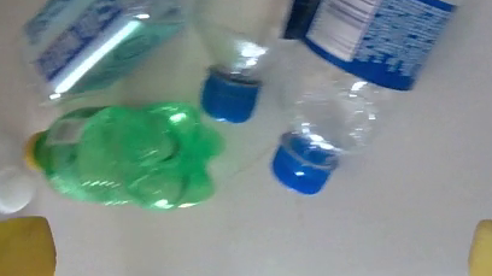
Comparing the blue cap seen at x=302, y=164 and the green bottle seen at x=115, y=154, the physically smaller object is the blue cap.
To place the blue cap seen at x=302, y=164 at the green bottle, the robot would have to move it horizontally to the left in the image.
